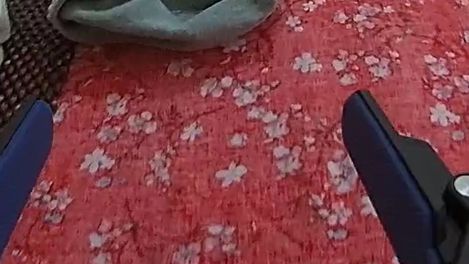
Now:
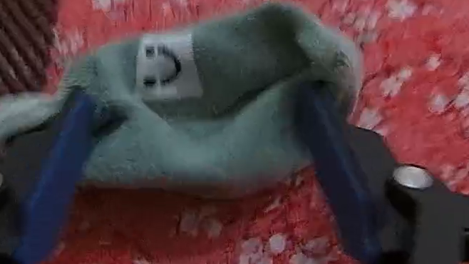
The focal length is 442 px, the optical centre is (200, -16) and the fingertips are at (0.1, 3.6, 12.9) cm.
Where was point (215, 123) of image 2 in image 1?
[194, 10]
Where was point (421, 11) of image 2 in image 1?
out of view
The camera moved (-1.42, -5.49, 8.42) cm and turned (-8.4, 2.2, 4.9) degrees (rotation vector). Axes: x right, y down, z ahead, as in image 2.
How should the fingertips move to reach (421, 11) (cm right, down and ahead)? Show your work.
Same point in image 1: out of view, so can't triangulate
Depth ≈ 13.7 cm
Right of the camera ≈ 7.6 cm
Down from the camera ≈ 0.9 cm
From the fingertips = (right, down, depth) - fingertips = (7.6, 0.9, 13.7) - (0.1, 3.6, 12.9) = (7.5, -2.7, 0.8) cm
Between the fingers? no
